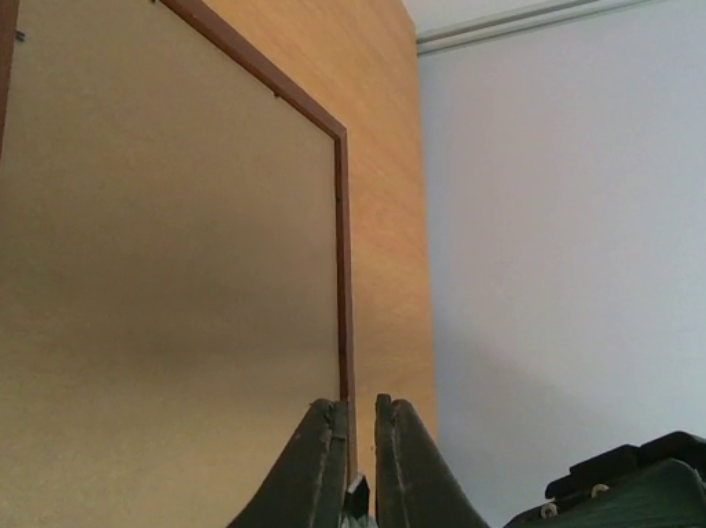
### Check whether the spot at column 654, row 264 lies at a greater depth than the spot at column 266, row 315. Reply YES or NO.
YES

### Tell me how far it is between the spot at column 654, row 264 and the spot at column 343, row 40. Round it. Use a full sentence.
The distance separating the spot at column 654, row 264 and the spot at column 343, row 40 is roughly 50 cm.

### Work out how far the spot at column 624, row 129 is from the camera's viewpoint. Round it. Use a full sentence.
Measured from the camera, the spot at column 624, row 129 is 74 cm away.

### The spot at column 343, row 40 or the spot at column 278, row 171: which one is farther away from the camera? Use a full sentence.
Of the spot at column 343, row 40 and the spot at column 278, row 171, the camera is farther from the spot at column 343, row 40.

